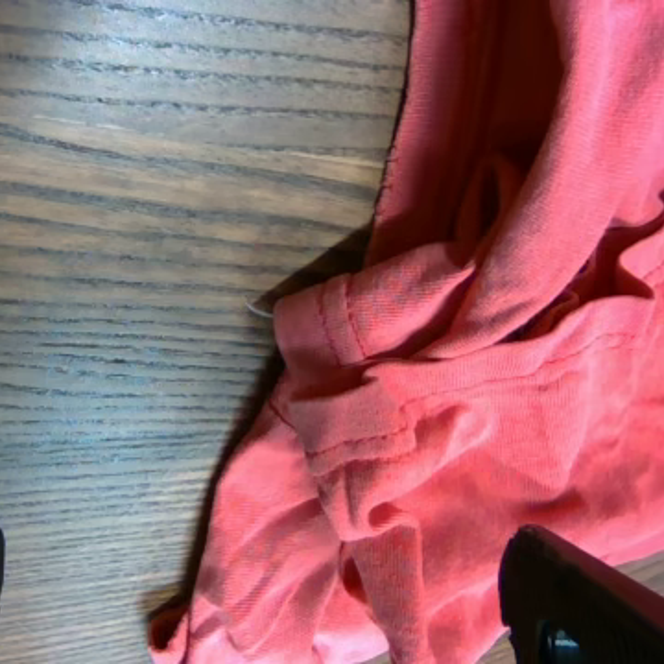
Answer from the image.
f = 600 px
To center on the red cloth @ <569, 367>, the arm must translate right.
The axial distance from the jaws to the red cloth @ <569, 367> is 59mm.
